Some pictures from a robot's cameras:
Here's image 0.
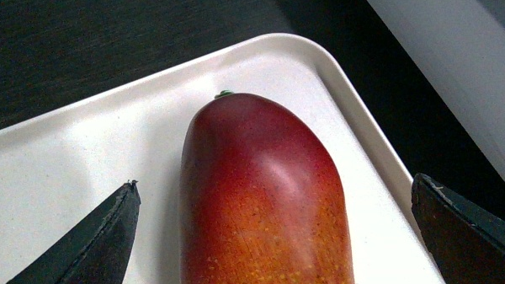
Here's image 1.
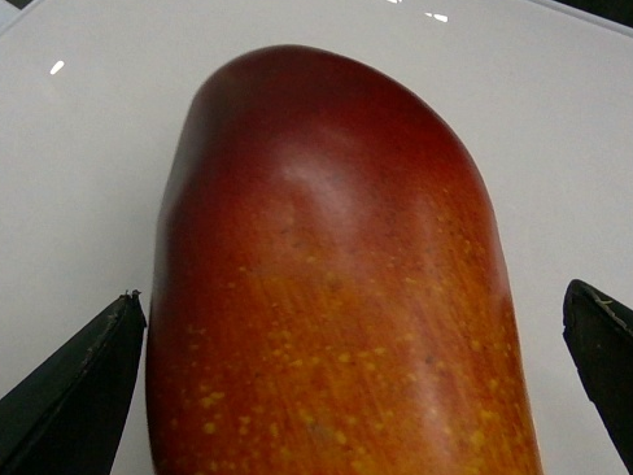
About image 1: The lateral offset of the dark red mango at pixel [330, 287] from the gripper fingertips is 6 millimeters to the left.
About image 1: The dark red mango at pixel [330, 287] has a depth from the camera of 68 millimeters.
